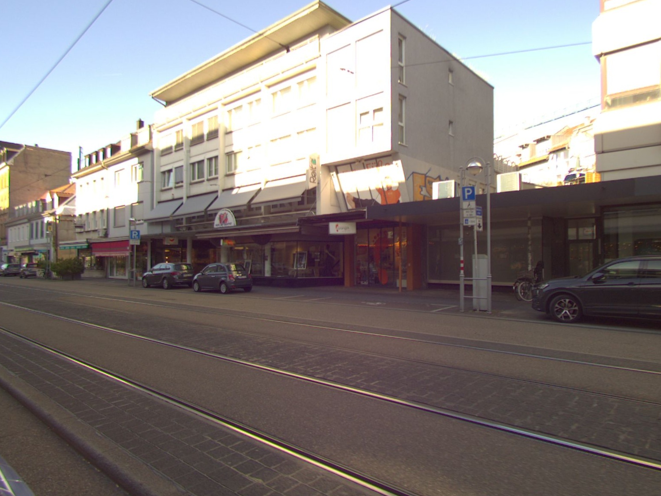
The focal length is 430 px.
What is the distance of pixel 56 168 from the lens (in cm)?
7146

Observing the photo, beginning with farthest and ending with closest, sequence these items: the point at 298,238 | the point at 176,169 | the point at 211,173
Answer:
the point at 176,169
the point at 211,173
the point at 298,238

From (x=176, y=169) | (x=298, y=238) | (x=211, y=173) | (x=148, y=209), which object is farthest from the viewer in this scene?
(x=148, y=209)

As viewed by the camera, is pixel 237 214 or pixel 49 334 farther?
pixel 237 214

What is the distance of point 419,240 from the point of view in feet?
69.2

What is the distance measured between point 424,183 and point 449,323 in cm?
1206

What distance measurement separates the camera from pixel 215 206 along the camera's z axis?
2743 centimetres

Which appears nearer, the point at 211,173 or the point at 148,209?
the point at 211,173

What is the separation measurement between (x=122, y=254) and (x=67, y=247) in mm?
13246

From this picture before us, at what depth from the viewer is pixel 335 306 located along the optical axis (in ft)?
50.7

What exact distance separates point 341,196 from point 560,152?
32990 mm

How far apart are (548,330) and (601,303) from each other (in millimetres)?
1801

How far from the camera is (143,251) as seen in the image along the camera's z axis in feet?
114

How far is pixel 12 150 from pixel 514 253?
87.2 metres

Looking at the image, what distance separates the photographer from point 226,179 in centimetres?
2839

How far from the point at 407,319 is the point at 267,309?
5.00 m

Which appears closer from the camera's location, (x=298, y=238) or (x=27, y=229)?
(x=298, y=238)

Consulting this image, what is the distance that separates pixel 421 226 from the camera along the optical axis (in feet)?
69.3

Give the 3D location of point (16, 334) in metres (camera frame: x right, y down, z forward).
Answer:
(-6.37, 1.70, 8.74)

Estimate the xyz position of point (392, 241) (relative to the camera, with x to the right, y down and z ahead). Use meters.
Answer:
(3.83, -0.41, 26.39)

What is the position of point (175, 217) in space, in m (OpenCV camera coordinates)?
(-10.83, -2.05, 30.12)

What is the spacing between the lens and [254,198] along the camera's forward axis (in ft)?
87.3

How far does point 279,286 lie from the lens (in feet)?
78.6
